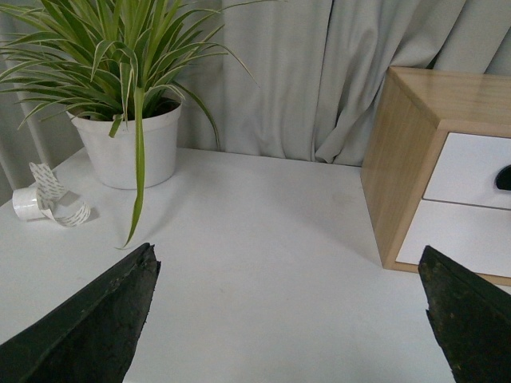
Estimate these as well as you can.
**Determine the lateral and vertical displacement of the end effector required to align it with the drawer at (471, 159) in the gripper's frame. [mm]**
Move 208 mm to the right and 61 mm down.

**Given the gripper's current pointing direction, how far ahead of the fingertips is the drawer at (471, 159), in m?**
Roughly 0.214 m.

